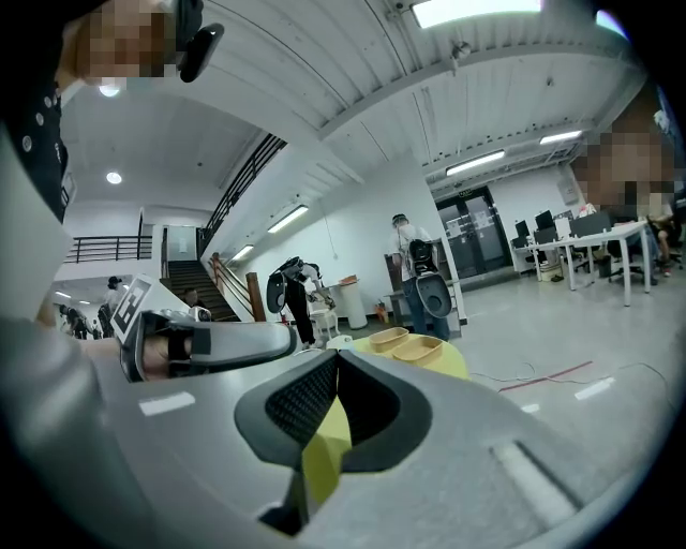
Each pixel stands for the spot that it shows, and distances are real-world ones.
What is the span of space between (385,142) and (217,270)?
4665 mm

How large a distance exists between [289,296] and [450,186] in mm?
4531

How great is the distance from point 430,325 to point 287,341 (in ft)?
8.78

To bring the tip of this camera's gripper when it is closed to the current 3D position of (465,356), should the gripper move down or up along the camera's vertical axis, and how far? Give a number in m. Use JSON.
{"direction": "down", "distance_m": 0.794}

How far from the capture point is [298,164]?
6.152ft

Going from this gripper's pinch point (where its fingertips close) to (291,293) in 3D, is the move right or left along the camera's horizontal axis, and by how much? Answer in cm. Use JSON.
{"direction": "left", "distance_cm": 55.8}

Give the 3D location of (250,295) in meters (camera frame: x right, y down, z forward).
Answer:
(-1.505, 0.414, 2.518)

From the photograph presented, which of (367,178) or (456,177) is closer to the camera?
(367,178)

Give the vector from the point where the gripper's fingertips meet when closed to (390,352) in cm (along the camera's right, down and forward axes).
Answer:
(20.3, 26.0, 46.5)

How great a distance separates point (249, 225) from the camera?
10.431ft

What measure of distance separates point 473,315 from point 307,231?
11.461 ft

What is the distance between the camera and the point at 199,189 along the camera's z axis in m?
4.40

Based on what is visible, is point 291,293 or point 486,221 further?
point 486,221

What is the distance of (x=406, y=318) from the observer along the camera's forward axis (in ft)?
7.66

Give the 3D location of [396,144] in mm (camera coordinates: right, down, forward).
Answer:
(859, -1935, 2039)

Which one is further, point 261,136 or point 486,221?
point 486,221

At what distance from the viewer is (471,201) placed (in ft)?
11.68

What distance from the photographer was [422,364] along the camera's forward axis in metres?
0.41

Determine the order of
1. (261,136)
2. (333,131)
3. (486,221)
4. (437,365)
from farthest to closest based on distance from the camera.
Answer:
(486,221) > (261,136) > (333,131) > (437,365)

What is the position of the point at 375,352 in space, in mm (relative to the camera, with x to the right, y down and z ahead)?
(144, 328, 605)

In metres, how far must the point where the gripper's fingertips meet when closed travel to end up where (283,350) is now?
0.04

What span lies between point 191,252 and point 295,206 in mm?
5428

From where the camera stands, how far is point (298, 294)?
1.86m

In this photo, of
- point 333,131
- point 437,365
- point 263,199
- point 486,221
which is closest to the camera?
point 437,365

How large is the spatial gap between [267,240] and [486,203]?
6.10 metres

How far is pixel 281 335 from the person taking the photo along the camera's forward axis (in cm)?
11.3

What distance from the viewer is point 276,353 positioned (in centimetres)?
10.6
